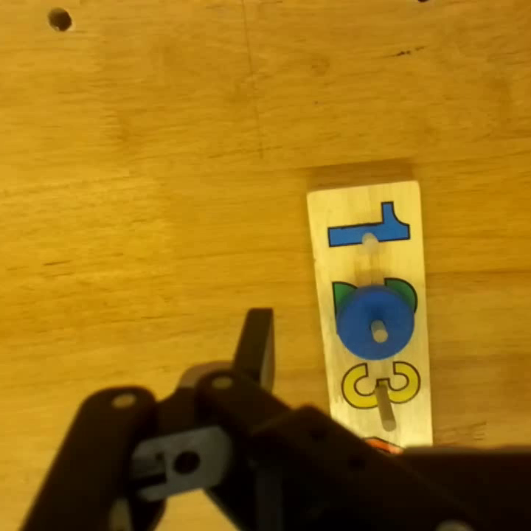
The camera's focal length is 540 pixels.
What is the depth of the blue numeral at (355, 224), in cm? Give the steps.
Physical size ≈ 3.3 cm
Opposite edges: (329, 227), (399, 220)
Apparent size = √((399 − 329)² + (227 − 220)²) = 70 px
Depth = focal length × physical size ÷ apparent size = 540 × 3.3 ÷ 70 = 25.5 cm
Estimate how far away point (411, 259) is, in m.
0.26
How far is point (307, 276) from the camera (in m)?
0.27
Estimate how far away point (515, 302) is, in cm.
27.2
